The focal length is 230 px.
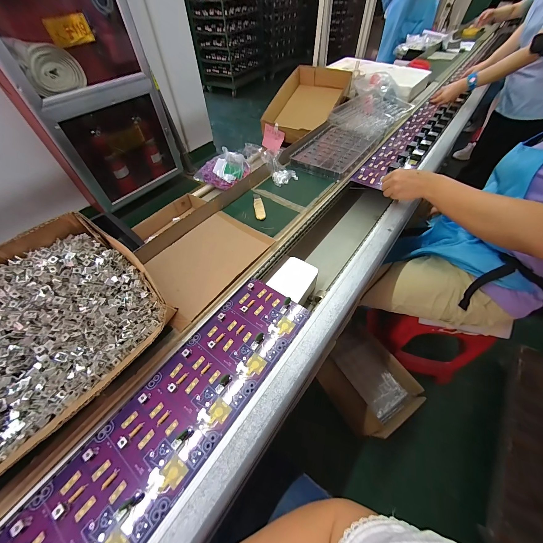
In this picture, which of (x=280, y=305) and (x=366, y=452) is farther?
(x=366, y=452)

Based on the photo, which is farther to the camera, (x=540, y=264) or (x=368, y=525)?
(x=540, y=264)

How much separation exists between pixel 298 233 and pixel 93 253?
1.374ft

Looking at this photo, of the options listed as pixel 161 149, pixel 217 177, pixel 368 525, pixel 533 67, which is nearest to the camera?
pixel 368 525

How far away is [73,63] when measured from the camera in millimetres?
1278

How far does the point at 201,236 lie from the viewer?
55.9 centimetres

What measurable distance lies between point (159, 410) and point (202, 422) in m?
0.069

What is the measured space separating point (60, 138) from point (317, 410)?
2042 millimetres

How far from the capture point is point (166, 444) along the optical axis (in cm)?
32.4

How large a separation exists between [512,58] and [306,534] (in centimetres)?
163.5

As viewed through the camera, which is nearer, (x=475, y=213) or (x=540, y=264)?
(x=475, y=213)

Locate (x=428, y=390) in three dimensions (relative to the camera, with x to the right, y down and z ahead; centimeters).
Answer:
(67.2, 50.9, 100.1)

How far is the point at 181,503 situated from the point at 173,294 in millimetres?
303

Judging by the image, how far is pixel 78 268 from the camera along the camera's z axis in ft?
1.270

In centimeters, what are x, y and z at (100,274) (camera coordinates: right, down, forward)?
(-28.6, 0.4, 39.0)

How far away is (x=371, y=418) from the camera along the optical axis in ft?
2.577

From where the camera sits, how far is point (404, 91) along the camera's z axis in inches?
41.71

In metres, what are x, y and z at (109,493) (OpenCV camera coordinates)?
(-0.205, 0.281, 0.296)

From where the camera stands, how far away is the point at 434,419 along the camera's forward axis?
0.964m

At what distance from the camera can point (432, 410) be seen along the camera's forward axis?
98.4 centimetres

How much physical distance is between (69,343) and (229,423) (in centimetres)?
27.1

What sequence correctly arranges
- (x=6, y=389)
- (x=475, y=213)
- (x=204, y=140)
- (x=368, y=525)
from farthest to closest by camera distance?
(x=204, y=140) > (x=475, y=213) > (x=6, y=389) > (x=368, y=525)

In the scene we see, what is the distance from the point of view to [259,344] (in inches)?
15.79
